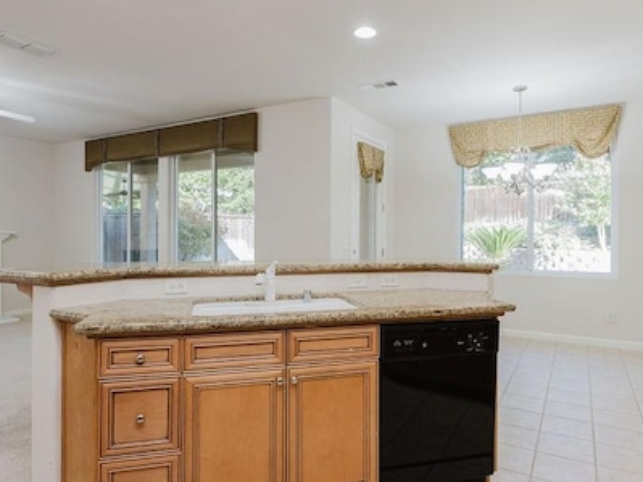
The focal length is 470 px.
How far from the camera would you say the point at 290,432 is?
1891 millimetres

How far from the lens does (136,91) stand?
4860mm

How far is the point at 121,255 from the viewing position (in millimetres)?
7009

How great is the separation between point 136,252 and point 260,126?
9.23ft

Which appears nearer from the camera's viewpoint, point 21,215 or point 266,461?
point 266,461

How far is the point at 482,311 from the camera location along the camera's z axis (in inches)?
81.9

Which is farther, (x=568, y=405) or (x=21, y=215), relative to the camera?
(x=21, y=215)

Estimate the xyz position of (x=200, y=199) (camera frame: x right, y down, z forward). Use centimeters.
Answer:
(-158, -54, 622)

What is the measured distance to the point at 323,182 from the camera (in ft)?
16.5

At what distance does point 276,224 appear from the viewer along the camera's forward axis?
5336 millimetres

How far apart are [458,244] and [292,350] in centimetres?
453

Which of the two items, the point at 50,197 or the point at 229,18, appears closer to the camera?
the point at 229,18

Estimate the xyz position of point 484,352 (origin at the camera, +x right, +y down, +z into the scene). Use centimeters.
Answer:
(75, 51, 211)

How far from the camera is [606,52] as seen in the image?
3.71 m

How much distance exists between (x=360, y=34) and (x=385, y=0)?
1.67 ft

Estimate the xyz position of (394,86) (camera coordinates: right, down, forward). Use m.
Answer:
(0.70, -1.48, 4.59)

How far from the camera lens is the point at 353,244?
17.7ft

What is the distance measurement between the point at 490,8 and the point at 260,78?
7.06 ft

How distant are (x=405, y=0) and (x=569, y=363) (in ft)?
11.7

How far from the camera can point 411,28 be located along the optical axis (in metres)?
3.37

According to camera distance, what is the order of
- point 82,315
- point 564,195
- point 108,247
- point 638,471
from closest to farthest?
point 82,315, point 638,471, point 564,195, point 108,247

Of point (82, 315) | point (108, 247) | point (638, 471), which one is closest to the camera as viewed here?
point (82, 315)

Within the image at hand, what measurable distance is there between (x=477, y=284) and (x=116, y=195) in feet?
19.5
